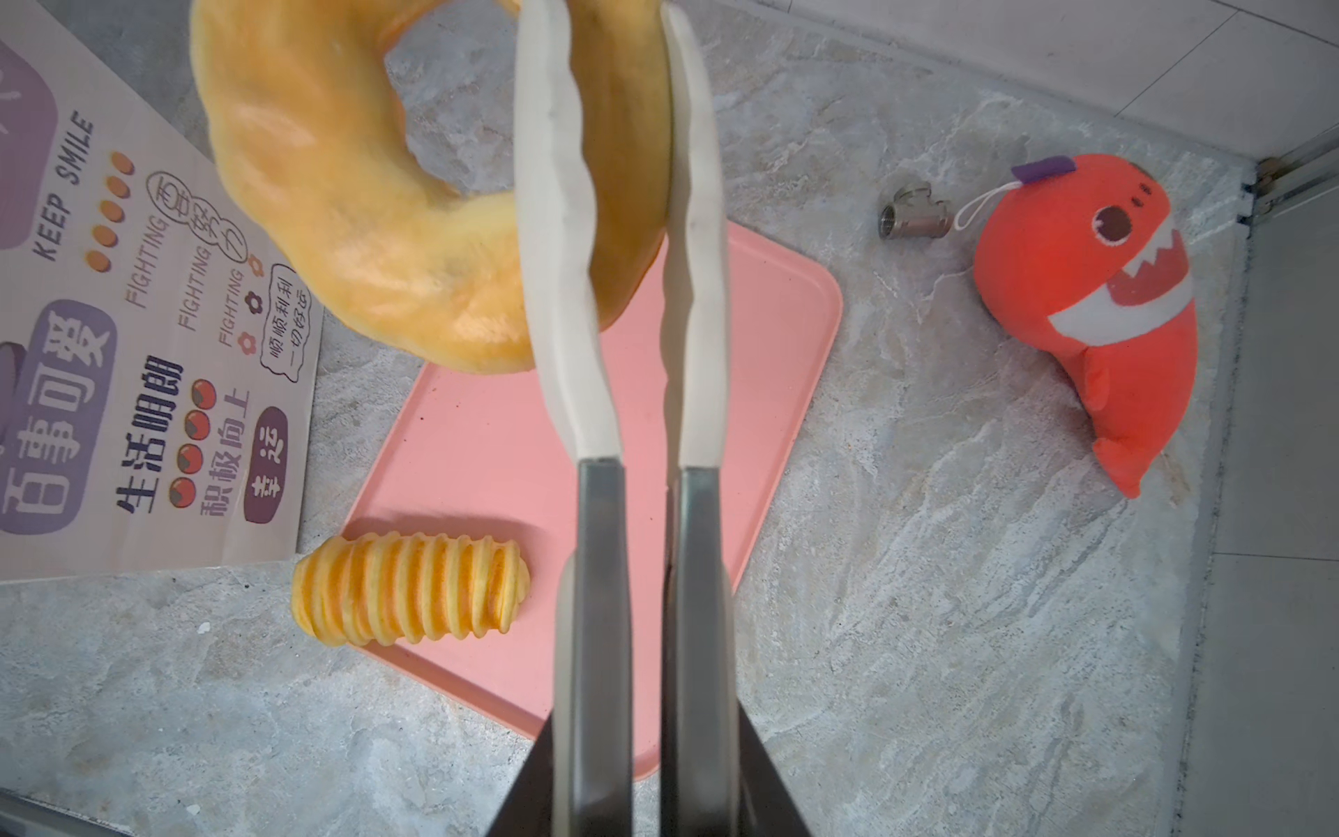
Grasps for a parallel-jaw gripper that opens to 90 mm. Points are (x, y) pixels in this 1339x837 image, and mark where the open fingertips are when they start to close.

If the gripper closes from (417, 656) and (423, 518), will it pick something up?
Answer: Yes

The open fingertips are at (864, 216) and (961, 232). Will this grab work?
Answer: Yes

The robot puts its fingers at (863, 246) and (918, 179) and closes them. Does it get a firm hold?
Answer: Yes

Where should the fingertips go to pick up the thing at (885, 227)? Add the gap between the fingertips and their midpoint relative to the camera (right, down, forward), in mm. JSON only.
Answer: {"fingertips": [[882, 177], [946, 265]], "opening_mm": 85, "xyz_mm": [217, -175, 379]}

